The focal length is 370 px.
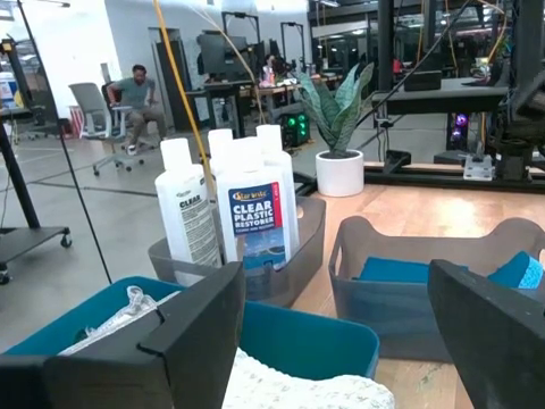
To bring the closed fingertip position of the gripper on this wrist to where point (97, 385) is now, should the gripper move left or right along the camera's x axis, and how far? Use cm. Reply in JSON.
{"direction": "left", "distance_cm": 3.9}

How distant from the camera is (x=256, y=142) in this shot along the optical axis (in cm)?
34.1

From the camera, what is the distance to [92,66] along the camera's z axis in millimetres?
5389

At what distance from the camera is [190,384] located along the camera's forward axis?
0.223 feet

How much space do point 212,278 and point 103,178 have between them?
4.795 m

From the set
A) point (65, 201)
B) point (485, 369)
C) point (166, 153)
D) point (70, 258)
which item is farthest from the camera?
point (65, 201)

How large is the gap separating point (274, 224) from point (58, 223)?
11.045 ft

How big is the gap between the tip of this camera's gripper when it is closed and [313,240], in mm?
307

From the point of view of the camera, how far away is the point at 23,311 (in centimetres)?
203.6

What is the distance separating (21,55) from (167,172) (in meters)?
2.704

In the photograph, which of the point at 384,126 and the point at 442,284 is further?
the point at 384,126

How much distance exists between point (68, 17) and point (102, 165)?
2072mm

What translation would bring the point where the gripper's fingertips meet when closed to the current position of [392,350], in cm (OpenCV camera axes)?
(8.6, 10.7, 20.4)

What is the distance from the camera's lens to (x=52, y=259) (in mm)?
2598

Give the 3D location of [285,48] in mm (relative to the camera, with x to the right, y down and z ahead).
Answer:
(188, -2153, 5083)

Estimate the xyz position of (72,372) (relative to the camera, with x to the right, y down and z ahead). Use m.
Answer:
(-0.021, 0.018, 0.040)

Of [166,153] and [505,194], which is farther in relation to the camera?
[505,194]

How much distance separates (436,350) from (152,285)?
258 millimetres

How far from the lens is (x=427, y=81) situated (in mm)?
1101

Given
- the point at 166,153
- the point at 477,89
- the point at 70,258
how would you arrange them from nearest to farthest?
the point at 166,153, the point at 477,89, the point at 70,258

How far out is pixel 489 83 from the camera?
1028 millimetres

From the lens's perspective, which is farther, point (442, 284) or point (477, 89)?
point (477, 89)

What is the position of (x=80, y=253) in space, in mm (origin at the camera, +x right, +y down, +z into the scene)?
(-1322, 341, 2628)

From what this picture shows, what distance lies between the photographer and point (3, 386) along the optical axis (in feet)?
0.122

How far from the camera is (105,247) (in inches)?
105.60

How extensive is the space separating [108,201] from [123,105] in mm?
1480

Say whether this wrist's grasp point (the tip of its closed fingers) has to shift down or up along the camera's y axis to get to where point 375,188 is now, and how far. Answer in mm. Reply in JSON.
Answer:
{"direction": "up", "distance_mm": 54}
